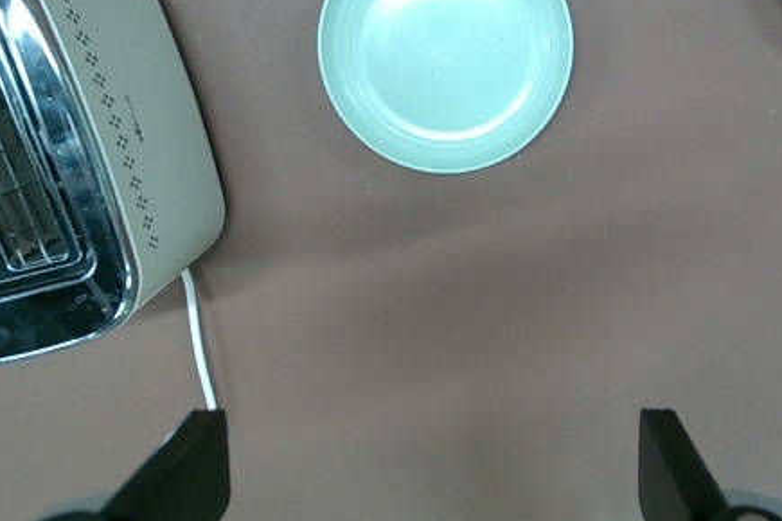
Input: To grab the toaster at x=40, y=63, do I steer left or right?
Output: left
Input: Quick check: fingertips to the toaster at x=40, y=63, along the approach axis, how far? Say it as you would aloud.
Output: twenty-three centimetres
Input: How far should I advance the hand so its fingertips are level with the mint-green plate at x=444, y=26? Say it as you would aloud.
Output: forty centimetres
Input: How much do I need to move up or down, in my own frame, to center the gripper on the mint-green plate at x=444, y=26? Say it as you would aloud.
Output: up by thirteen centimetres
